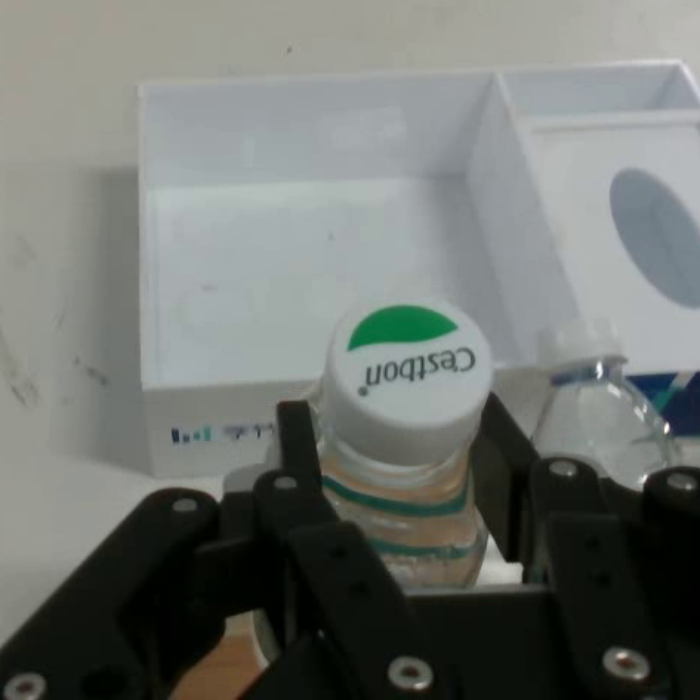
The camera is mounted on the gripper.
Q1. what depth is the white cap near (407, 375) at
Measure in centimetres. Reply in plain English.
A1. The camera is separated from the white cap near (407, 375) by 17.0 cm.

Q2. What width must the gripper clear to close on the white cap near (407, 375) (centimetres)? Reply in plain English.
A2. The white cap near (407, 375) has a width of 3.0 cm.

